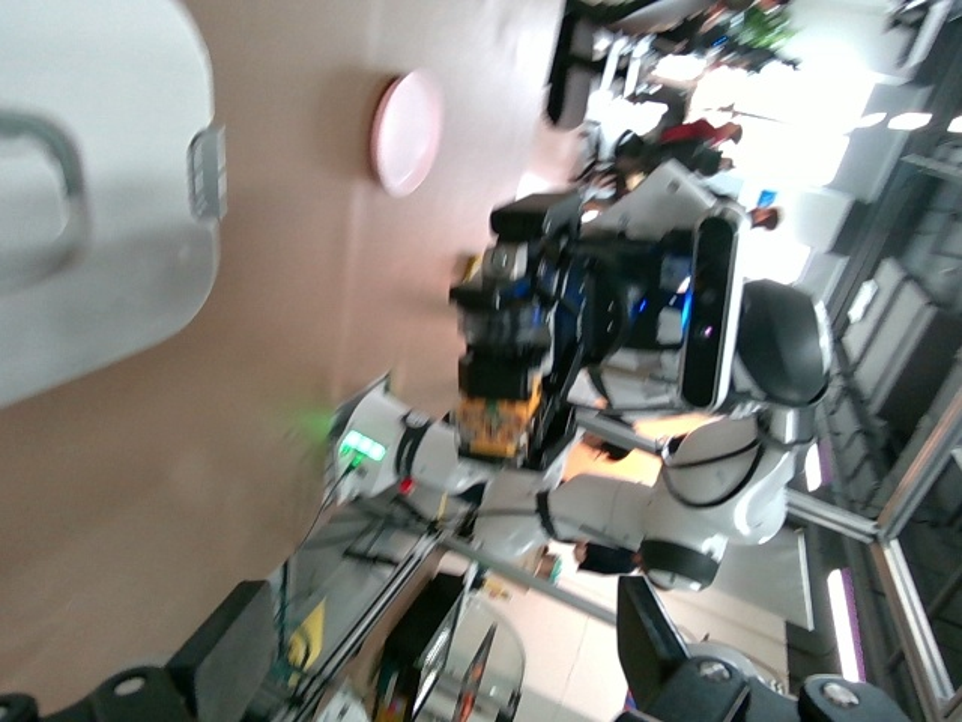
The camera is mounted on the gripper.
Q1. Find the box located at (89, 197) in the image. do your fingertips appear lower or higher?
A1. lower

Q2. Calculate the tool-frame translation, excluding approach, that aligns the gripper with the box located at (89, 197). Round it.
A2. left: 0.23 m and up: 0.15 m

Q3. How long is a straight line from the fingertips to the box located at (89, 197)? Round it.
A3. 0.34 m

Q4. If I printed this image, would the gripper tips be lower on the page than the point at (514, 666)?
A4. no

